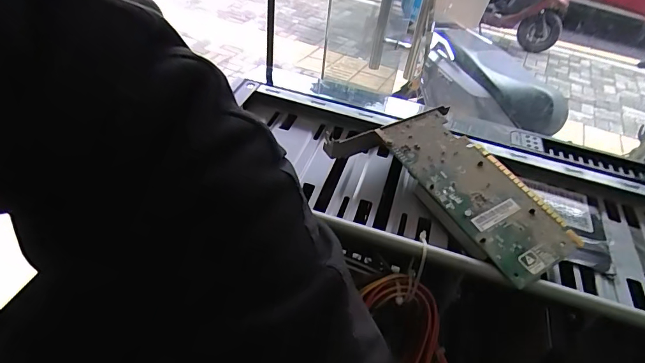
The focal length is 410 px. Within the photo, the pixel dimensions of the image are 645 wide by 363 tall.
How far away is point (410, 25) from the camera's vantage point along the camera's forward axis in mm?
1631

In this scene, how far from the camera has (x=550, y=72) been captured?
98.38 inches

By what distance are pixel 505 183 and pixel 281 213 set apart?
173mm

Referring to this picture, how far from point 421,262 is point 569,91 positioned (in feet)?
8.397

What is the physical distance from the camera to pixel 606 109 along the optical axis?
7.572 ft

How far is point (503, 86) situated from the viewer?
1627 mm

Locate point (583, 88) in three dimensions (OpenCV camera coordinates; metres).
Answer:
(1.519, -0.543, 2.389)

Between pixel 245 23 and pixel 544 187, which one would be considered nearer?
pixel 544 187

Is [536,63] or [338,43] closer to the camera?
[536,63]

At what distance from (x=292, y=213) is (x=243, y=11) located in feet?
8.742

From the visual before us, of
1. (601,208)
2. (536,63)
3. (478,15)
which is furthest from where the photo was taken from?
(536,63)

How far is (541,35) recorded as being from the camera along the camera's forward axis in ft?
8.260

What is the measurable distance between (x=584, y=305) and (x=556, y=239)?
1.59 inches

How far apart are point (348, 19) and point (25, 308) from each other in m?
2.695

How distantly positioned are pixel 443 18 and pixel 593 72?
1246 millimetres

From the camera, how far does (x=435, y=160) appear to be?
0.294 meters

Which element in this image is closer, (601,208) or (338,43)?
(601,208)

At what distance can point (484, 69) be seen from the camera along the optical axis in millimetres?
1547

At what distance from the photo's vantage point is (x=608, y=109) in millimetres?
2301

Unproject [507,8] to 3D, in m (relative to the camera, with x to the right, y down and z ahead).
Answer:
(1.119, -1.049, 2.489)

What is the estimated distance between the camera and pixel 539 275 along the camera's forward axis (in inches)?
9.63

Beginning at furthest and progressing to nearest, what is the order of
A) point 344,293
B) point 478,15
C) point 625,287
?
point 478,15 → point 625,287 → point 344,293

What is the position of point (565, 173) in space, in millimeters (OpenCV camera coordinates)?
(188, -6, 319)
